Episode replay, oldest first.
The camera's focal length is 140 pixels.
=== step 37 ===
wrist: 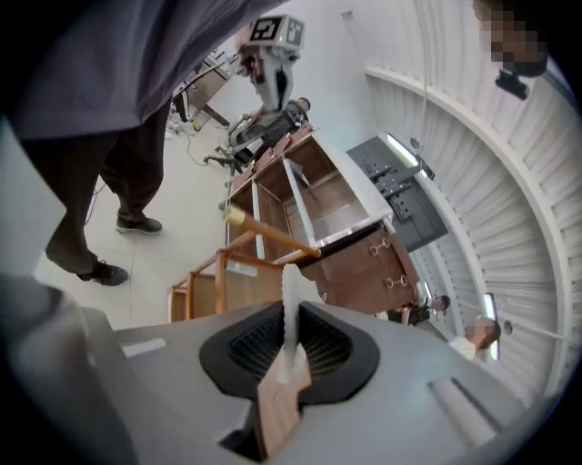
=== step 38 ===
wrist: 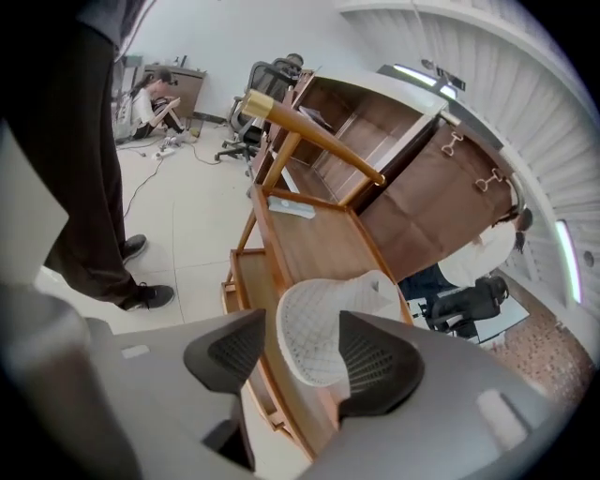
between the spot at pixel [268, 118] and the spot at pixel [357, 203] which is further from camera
the spot at pixel [357, 203]

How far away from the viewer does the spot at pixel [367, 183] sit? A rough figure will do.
approx. 35 cm

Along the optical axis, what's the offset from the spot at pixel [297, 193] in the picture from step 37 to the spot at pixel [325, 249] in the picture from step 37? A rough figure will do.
approx. -20 cm

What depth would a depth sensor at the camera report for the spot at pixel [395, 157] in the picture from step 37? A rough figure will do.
approx. 106 cm

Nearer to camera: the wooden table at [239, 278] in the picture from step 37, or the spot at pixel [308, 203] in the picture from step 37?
the wooden table at [239, 278] in the picture from step 37

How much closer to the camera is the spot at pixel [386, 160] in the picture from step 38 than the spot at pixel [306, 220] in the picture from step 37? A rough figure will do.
29 cm

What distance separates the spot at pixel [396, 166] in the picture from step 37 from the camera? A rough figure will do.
approx. 101 cm

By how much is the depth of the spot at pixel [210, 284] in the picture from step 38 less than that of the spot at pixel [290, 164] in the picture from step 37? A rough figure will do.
12 cm

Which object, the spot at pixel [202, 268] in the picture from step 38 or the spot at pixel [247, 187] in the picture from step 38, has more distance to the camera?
the spot at pixel [247, 187] in the picture from step 38

